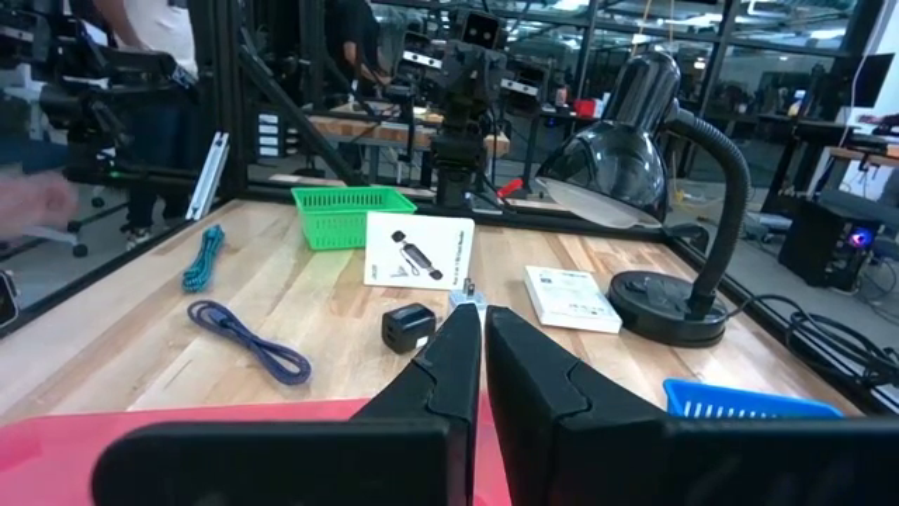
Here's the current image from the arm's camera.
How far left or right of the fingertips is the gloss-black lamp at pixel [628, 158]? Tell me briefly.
6.0 inches right.
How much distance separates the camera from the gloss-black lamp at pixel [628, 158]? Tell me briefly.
Estimated at 16.2 inches.
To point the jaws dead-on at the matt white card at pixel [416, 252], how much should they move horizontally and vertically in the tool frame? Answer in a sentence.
The sideways and vertical offset from the gripper's axis to the matt white card at pixel [416, 252] is 1.8 inches left and 4.9 inches down.
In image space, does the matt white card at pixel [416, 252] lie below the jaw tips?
No.
